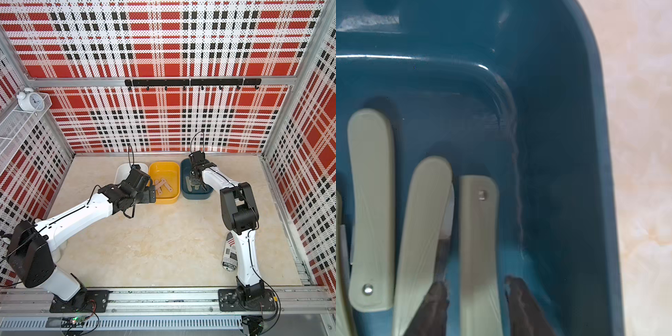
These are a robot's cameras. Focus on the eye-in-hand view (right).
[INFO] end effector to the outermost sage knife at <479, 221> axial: 0.042 meters
